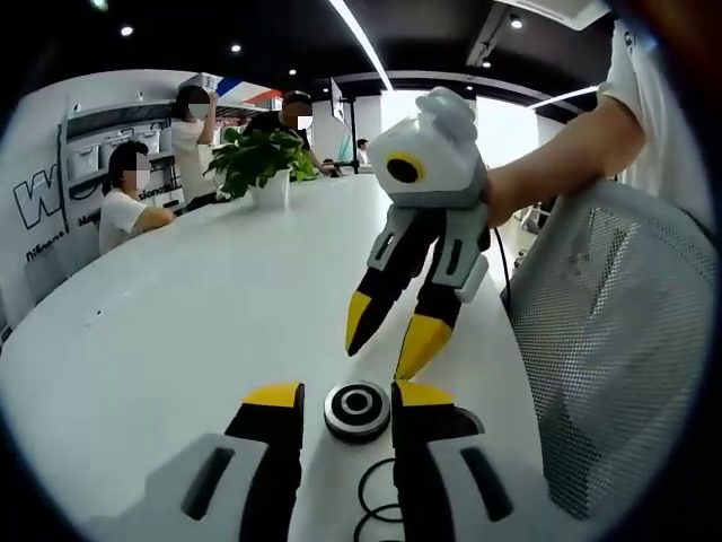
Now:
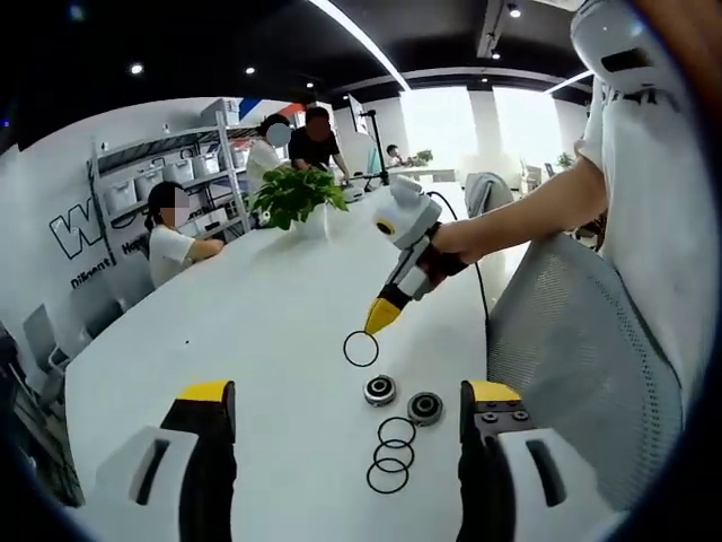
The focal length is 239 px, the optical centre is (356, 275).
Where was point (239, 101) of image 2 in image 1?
[219, 79]
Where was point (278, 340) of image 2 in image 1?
[198, 315]
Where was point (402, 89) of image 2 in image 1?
[384, 88]
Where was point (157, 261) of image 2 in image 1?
[105, 230]
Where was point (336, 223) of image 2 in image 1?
[298, 193]
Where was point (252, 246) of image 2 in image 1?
[204, 216]
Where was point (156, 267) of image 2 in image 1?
[103, 236]
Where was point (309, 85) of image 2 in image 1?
[292, 72]
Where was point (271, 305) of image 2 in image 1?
[202, 271]
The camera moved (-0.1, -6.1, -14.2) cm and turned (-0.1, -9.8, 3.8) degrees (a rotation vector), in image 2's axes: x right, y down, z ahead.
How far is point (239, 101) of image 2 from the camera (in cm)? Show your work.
Same point in image 1: (219, 79)
Lens distortion: too large to triangulate
Depth by eye ~ 268.7 cm
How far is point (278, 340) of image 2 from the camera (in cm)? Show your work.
Same point in image 1: (198, 315)
Lens distortion: too large to triangulate
Depth by eye ~ 41.6 cm
